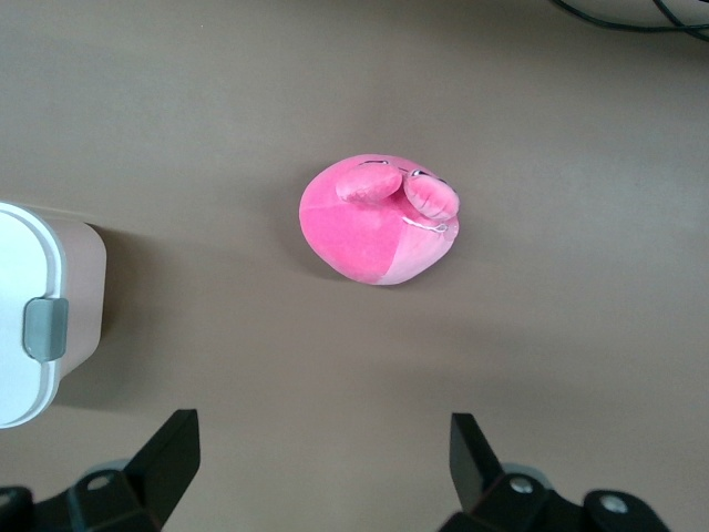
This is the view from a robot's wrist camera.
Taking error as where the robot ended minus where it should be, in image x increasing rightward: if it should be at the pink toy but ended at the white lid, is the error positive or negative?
negative
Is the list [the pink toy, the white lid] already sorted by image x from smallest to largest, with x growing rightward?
no
